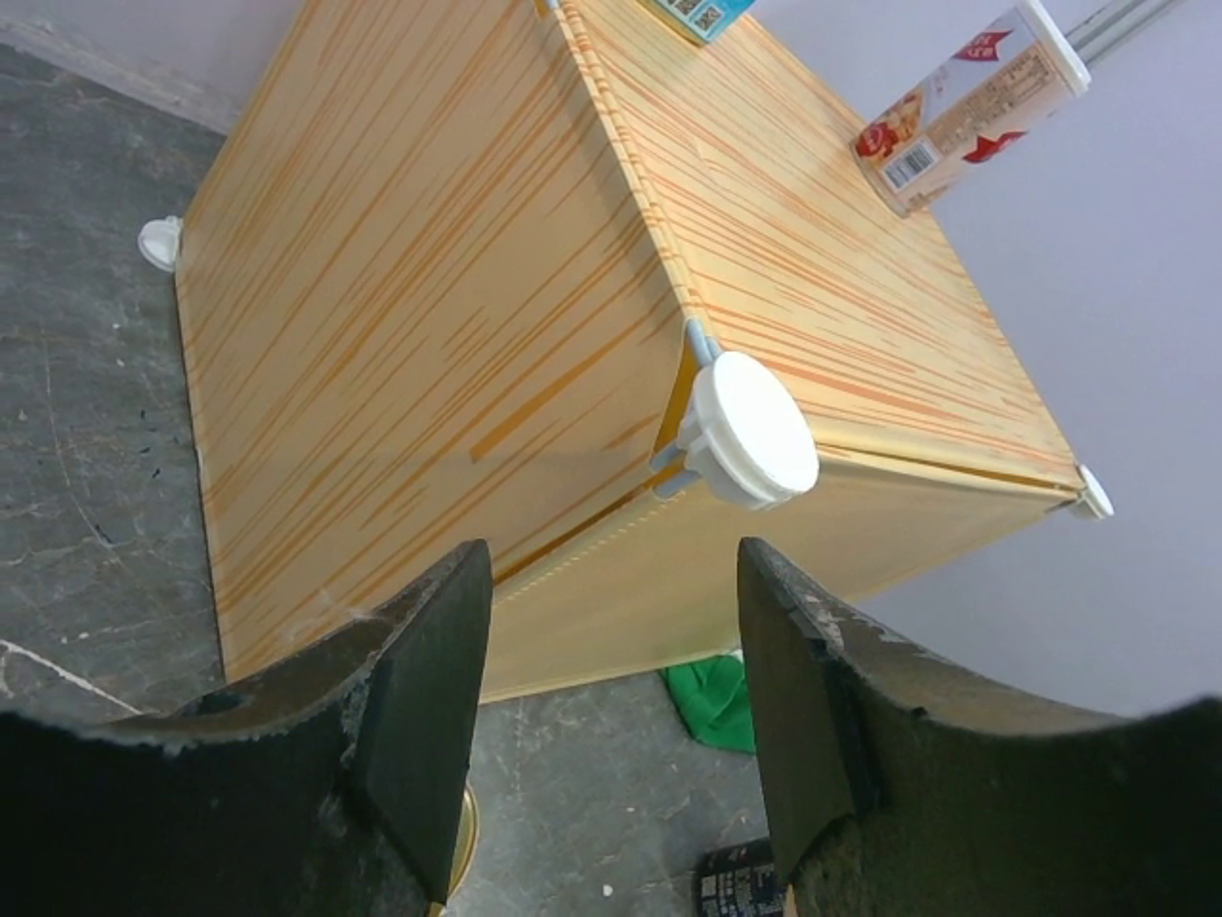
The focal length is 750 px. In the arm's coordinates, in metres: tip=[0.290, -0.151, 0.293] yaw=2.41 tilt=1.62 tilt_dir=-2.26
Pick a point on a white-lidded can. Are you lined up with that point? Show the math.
White-lidded can: at (1016, 71)
Where the gripper would land, going straight down: (137, 863)
Gap right in the image ≈ 0.187 m
Gap up in the image ≈ 0.353 m
Image right, in the arm's axes = (cos(yaw), sin(yaw)) = (cos(2.41), sin(2.41)) = (-0.744, 0.668)
Image up, in the arm's axes = (-sin(yaw), cos(yaw)) = (-0.668, -0.744)
Move = gap right × image right + gap up × image up = 0.187 × (-0.744, 0.668) + 0.353 × (-0.668, -0.744) = (-0.375, -0.138) m
New position = tip + move = (0.290, -0.151) + (-0.375, -0.138) = (-0.085, -0.289) m
Length of the move = √((-0.375)² + (-0.138)²) = 0.400 m
Lined up (within 0.02 m)? 0.400 ≥ 0.02, so no
